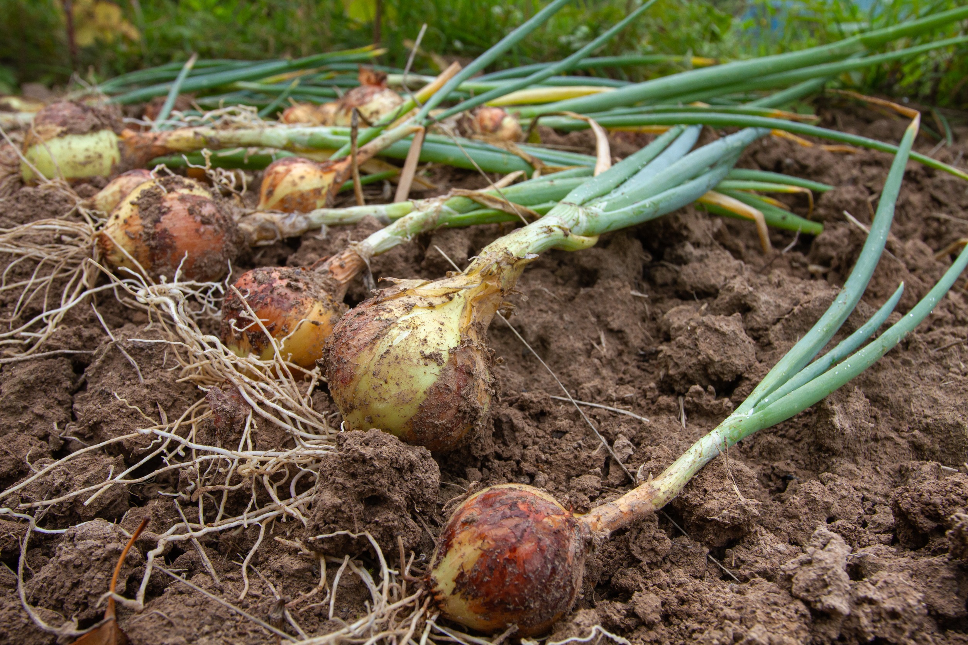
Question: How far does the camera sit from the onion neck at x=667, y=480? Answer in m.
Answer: 0.356m

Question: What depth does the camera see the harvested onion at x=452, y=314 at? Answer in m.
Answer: 0.377m

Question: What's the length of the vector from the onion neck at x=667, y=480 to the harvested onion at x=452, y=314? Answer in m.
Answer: 0.128m

